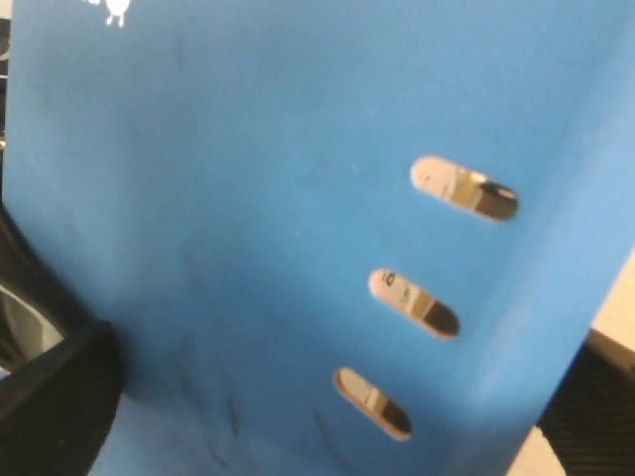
measured depth of the spot at pixel 140,61: 3.4 in
camera-nearest of the spot at pixel 178,298 and the spot at pixel 465,403: the spot at pixel 465,403
camera-to-spot at pixel 181,454 distance: 3.9 in
foreground pick, the spot at pixel 408,125 vs the spot at pixel 138,338: the spot at pixel 408,125
the spot at pixel 552,124 depth value: 2.1 in
